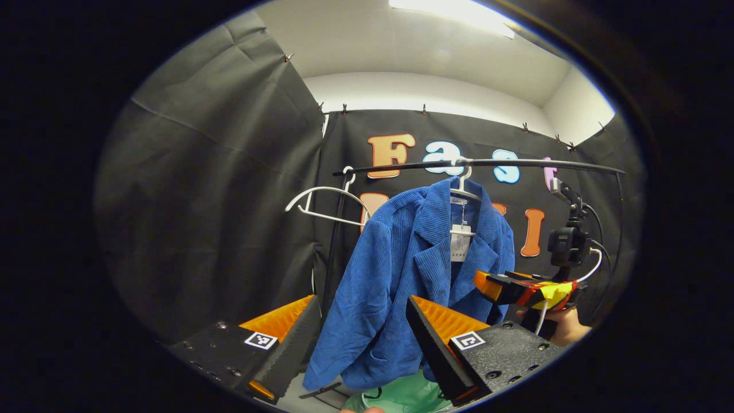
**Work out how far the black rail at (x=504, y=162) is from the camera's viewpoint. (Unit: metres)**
About 0.307m.

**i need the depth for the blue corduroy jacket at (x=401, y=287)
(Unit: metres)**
Roughly 0.291m.

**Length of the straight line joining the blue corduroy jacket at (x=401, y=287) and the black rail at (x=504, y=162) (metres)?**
Straight line: 0.366m.

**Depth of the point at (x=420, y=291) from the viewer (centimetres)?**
Somewhere near 29.2cm.

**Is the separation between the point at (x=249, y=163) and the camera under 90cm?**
Yep.

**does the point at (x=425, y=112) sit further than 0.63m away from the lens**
Yep.

